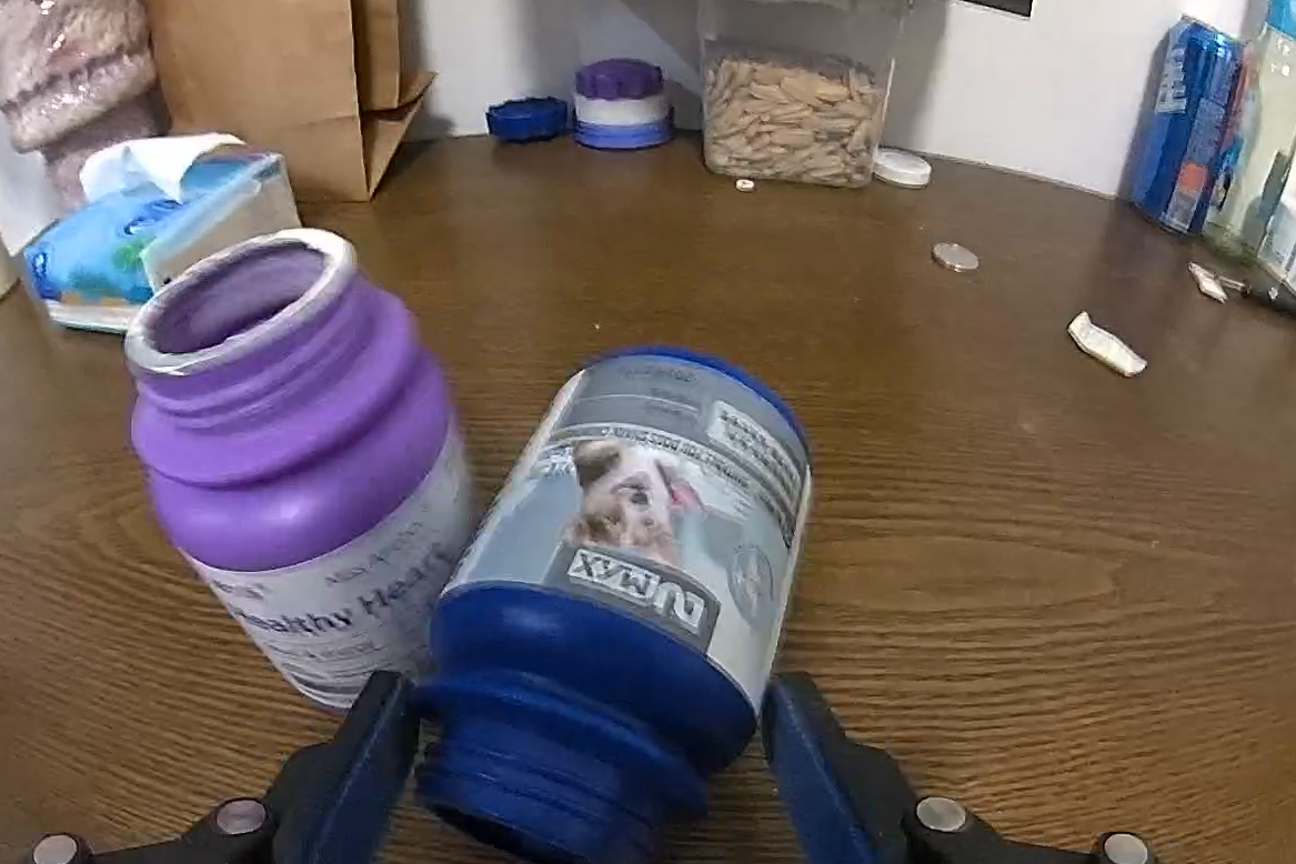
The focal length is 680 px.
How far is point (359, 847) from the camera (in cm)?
8.0
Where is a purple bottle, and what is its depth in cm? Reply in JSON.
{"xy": [295, 432], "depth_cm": 9.6}
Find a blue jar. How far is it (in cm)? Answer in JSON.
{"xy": [603, 638], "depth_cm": 9.7}
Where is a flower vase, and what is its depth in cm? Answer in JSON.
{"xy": [73, 96], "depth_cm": 29.7}
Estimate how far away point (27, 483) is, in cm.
21.9
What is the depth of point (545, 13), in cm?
35.3
